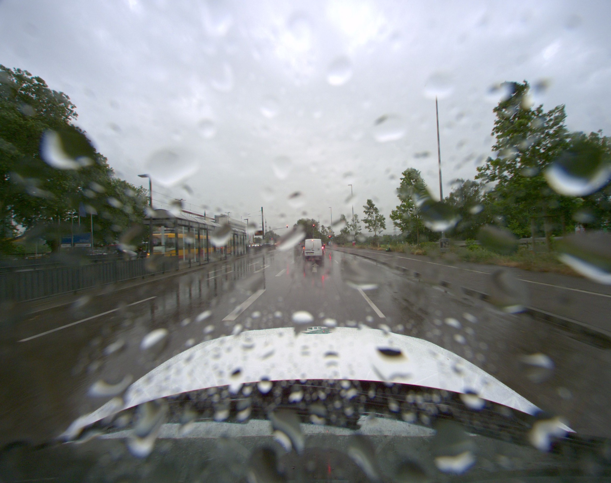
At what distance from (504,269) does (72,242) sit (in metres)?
44.4

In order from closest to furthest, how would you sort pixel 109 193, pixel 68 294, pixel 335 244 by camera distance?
pixel 68 294, pixel 109 193, pixel 335 244

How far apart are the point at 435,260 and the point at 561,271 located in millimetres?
5868

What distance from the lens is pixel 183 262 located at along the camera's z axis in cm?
1289

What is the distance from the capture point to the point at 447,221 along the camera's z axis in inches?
2089

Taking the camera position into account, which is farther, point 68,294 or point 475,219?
point 475,219

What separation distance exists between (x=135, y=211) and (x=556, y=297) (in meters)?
63.3

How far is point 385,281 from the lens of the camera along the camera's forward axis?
8.46 metres

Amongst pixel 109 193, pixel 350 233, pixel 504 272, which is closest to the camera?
pixel 504 272

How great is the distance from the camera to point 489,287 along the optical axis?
6445mm

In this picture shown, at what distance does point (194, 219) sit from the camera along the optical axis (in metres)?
15.1

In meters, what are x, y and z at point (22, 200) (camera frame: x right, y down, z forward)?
(-32.60, -4.47, 25.91)

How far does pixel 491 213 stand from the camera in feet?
170

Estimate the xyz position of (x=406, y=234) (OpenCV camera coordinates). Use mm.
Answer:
(31371, -1863, 73820)

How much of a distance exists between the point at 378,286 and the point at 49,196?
3322 centimetres

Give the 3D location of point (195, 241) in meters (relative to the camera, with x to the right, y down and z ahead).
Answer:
(-7.27, 0.06, 14.48)

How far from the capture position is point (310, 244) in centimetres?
1780

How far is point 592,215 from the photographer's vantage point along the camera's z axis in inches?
1077

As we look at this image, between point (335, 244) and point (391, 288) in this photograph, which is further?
point (335, 244)

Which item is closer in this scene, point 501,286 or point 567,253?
point 501,286

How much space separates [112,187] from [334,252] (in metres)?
50.2

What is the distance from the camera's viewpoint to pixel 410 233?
71.0m

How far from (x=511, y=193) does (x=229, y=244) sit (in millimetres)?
20081
